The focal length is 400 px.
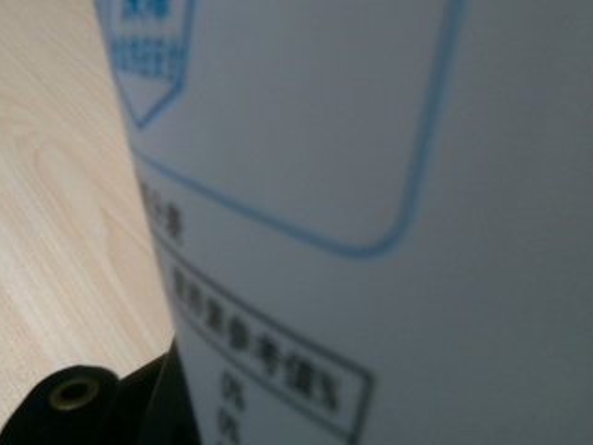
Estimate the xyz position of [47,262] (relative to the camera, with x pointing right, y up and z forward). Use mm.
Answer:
(-121, -19, 183)

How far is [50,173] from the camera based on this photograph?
9.07 inches

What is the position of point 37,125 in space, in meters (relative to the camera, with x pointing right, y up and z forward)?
(-0.177, 0.067, 0.257)

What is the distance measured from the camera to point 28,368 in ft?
0.474

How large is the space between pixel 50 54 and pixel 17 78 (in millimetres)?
64

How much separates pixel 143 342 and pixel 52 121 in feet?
0.609

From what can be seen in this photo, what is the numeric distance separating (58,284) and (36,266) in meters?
0.015

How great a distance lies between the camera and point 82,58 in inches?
14.12

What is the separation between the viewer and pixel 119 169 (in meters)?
0.266

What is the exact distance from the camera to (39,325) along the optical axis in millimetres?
159

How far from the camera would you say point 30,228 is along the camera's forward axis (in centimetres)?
19.2

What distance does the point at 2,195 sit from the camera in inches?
7.83

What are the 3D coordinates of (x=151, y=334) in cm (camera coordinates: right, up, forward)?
(-6.9, -5.3, 18.4)

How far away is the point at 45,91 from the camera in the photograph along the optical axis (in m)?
0.291

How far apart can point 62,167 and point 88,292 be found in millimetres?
99

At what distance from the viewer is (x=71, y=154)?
252mm
